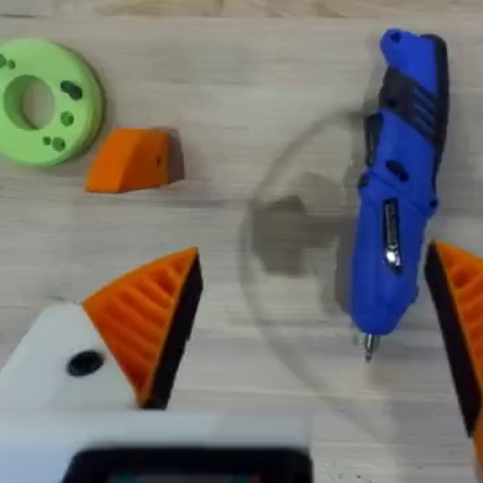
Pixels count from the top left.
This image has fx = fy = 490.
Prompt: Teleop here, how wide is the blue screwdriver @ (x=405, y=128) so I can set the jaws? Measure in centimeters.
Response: 5.1 cm.

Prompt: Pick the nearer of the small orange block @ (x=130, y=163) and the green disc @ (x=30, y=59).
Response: The small orange block.

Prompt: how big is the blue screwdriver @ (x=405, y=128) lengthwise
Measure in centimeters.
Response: 19.9 cm.

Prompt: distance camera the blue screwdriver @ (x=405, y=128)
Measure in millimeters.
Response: 316 mm.

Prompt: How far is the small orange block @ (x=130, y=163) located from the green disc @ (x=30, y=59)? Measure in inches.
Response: 4.9 in.

